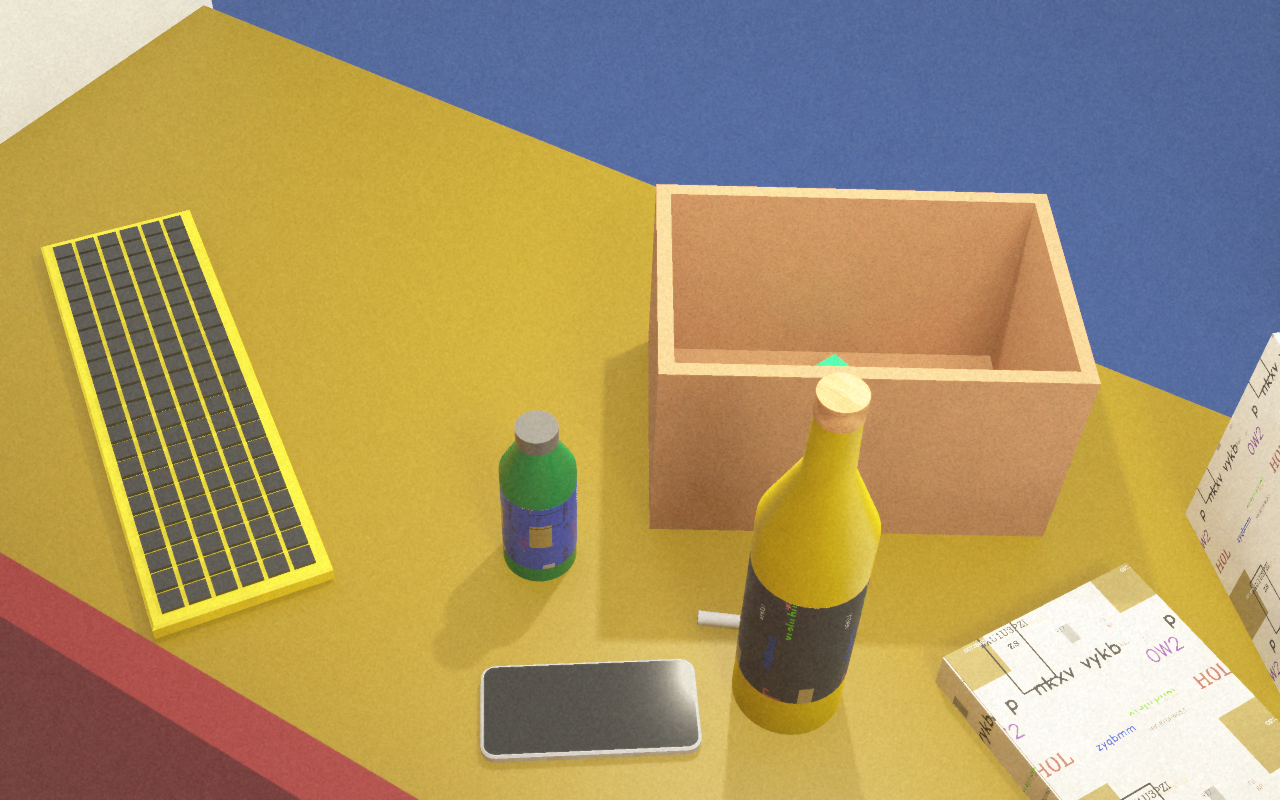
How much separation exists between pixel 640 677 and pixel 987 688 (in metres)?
0.235

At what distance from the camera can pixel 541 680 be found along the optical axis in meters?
1.026

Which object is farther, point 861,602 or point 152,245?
point 152,245

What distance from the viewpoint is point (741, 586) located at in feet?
3.593

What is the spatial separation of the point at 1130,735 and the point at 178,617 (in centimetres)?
65.4

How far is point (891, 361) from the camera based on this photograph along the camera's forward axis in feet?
4.109

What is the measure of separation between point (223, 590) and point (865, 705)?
1.504 feet

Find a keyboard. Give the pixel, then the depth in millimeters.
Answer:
(182, 425), 1165 millimeters

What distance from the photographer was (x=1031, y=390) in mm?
1015

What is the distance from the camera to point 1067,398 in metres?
1.021

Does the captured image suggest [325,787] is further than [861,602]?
No

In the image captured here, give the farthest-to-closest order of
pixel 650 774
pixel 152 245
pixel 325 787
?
pixel 152 245 → pixel 650 774 → pixel 325 787

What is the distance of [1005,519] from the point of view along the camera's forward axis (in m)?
1.120

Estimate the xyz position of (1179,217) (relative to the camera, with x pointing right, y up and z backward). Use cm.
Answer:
(91.0, 30.8, -251.4)

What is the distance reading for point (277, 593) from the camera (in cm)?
107.0

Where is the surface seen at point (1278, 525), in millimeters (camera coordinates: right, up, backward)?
(439, -86, -1027)

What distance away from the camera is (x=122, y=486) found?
1.122 metres

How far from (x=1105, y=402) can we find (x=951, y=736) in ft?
1.174
